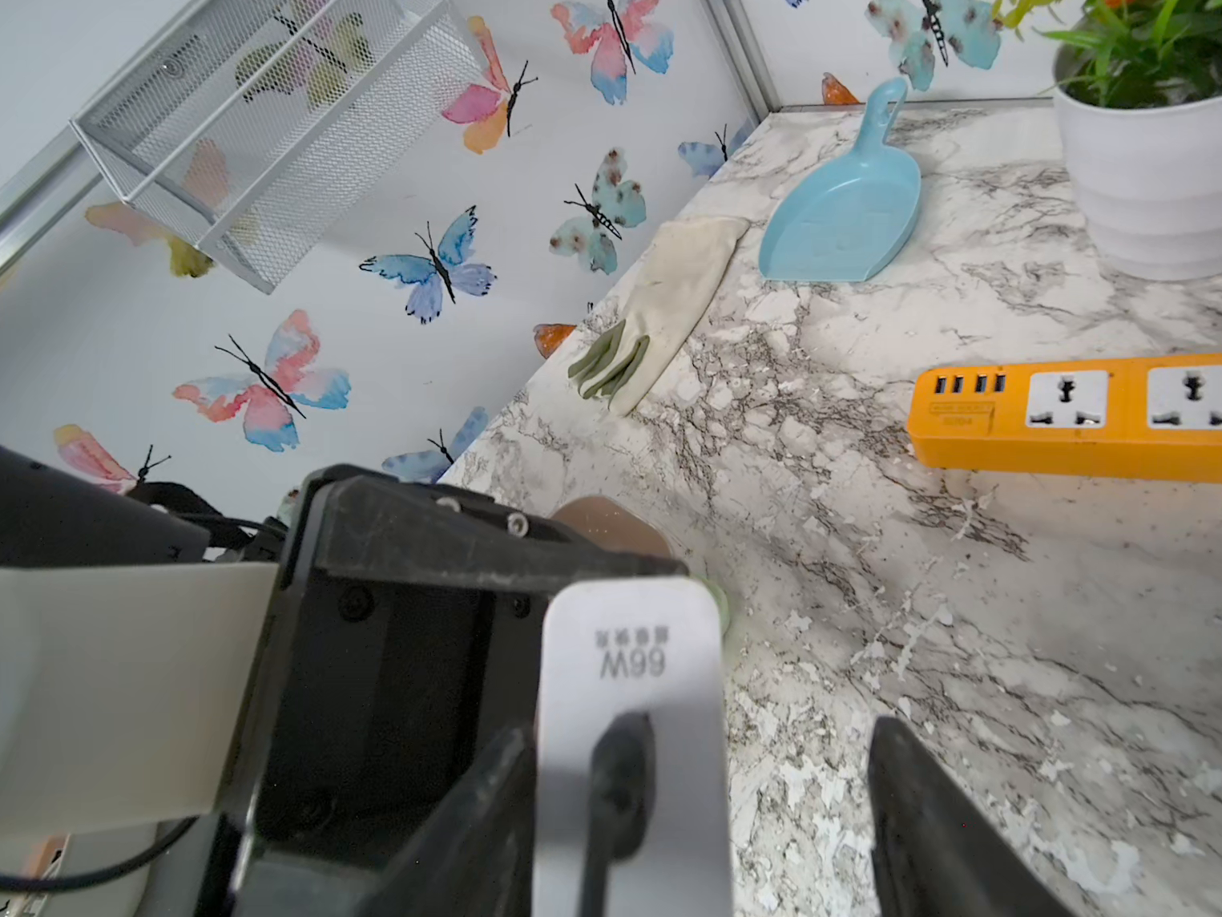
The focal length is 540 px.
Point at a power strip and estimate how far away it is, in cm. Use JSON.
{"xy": [1155, 418], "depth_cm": 25.3}
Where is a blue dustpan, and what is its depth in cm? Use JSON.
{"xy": [840, 228], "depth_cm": 49.5}
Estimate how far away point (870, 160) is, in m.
0.497
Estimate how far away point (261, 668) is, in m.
0.113
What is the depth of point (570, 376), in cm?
55.8
